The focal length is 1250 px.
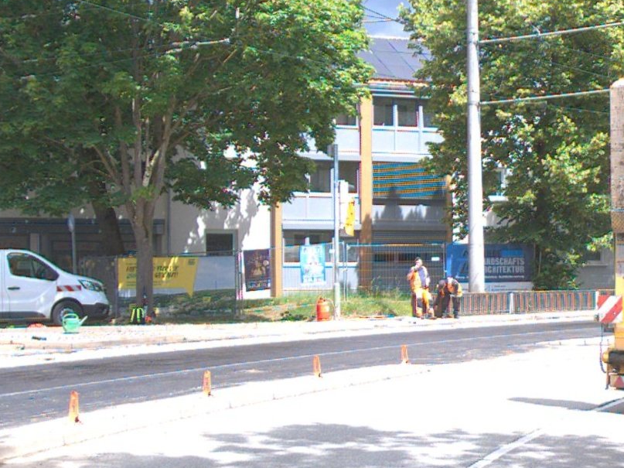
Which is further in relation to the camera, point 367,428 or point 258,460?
point 367,428

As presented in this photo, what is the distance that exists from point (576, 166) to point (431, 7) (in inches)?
322

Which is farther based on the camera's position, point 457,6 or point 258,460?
point 457,6

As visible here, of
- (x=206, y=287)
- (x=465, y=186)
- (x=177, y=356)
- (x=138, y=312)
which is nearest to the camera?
(x=177, y=356)

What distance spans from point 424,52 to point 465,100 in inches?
206

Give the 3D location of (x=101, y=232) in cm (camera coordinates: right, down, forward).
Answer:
(-757, -2, 4714)

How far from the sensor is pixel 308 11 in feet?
92.5

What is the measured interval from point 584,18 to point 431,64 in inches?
245

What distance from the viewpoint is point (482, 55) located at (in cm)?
4100

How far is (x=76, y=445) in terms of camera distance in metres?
10.9

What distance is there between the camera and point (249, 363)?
19713 mm

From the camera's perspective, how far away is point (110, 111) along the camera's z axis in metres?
35.1

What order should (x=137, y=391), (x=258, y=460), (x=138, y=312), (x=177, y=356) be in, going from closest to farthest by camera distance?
(x=258, y=460) < (x=137, y=391) < (x=177, y=356) < (x=138, y=312)

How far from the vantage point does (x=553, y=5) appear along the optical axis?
38.1 metres

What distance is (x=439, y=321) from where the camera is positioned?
3247cm

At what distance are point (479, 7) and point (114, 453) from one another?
33469 mm

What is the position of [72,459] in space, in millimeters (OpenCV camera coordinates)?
(-1905, 1727, 10386)

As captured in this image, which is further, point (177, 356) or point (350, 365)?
point (177, 356)

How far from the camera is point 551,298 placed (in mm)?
36707

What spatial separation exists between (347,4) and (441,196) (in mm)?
18371

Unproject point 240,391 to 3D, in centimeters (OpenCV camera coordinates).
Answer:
(-84, 177, 1504)

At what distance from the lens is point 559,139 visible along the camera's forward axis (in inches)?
1608

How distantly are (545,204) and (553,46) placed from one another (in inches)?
255
